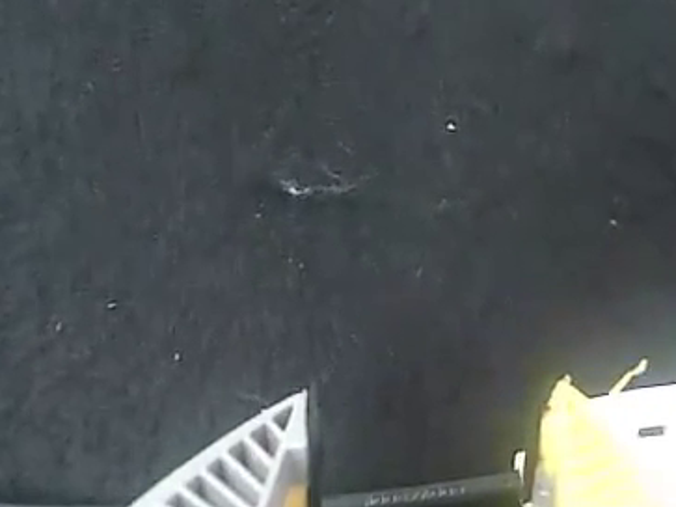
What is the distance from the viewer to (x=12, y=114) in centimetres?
19.6

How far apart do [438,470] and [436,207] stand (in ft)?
0.19

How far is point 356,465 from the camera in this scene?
0.562 feet

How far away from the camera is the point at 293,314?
0.597ft

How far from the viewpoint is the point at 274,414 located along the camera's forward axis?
118 mm

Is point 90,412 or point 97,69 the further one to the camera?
point 97,69

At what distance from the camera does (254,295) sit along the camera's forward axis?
18.3cm

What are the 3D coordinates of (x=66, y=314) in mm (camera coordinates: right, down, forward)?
(-56, 13, 180)

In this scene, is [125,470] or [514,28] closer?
[125,470]

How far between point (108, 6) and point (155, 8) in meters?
0.01

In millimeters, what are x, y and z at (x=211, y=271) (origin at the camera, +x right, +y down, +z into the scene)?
(-27, 4, 185)

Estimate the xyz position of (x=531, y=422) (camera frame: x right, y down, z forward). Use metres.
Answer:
(0.041, 0.036, 0.175)

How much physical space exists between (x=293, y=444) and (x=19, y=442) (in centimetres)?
8.2

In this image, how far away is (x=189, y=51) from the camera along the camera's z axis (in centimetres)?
20.3

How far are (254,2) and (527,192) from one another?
7.9cm

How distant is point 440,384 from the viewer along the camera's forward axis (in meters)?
0.18

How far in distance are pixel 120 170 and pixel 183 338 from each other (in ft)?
0.13

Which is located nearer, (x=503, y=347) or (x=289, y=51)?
(x=503, y=347)

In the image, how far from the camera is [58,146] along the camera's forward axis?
0.19 metres

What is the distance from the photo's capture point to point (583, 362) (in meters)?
0.18

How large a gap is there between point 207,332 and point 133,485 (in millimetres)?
34
